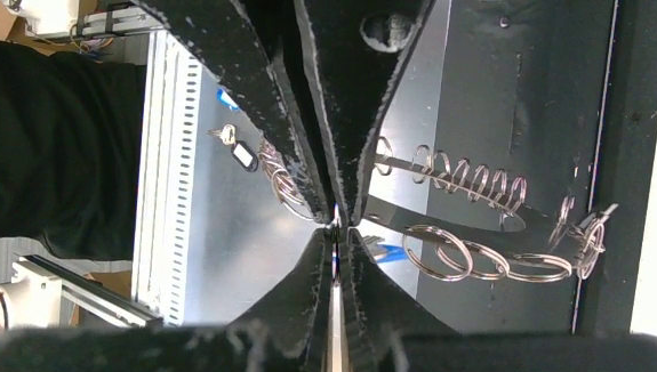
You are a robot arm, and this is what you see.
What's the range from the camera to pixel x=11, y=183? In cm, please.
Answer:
84.1 centimeters.
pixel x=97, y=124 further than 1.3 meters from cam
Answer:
Nope.
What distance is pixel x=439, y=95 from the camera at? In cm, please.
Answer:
42.5 centimeters.
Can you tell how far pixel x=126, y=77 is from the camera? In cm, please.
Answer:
94.3 centimeters.
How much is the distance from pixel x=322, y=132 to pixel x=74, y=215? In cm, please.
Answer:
93.9 centimeters.
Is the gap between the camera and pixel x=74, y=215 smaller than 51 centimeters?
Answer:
Nope.
